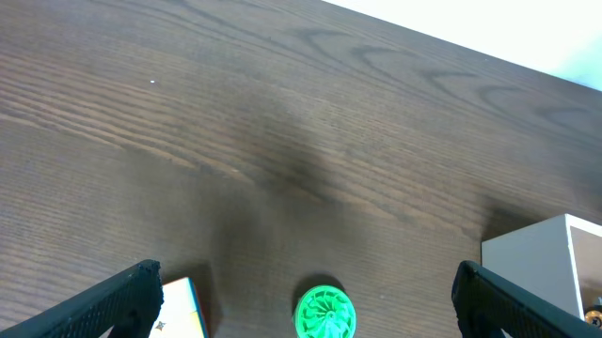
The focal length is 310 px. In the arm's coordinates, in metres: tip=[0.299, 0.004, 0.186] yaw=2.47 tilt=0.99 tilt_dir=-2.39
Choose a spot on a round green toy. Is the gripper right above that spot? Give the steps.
Round green toy: pixel (324, 313)
Spot straight below the gripper: (250, 317)
Offset right in the image ≈ 0.059 m
Offset up in the image ≈ 0.003 m
Image right, in the arm's axes = (cos(yaw), sin(yaw)) = (cos(2.47), sin(2.47)) = (-0.783, 0.622)
Image up, in the arm's axes = (-sin(yaw), cos(yaw)) = (-0.622, -0.783)
Move = offset right × image right + offset up × image up = 0.059 × (-0.783, 0.622) + 0.003 × (-0.622, -0.783) = (-0.048, 0.034) m
Target = tip + move = (0.299, 0.004) + (-0.048, 0.034) = (0.251, 0.038) m
Length of the move = √((-0.048)² + 0.034²) = 0.059 m
Lined up (within 0.02 m)? 0.059 ≥ 0.02, so no
